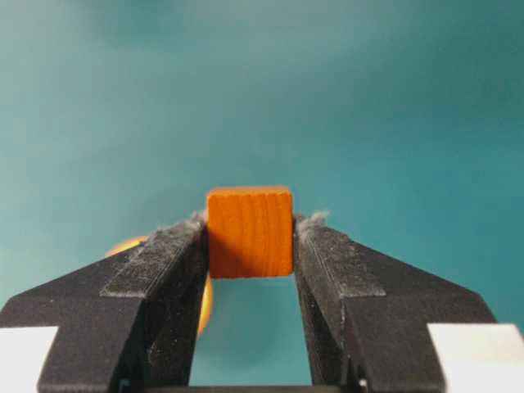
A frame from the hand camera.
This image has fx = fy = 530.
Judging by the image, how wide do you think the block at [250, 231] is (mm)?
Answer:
22 mm
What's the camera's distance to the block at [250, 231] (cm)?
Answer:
14.1 cm
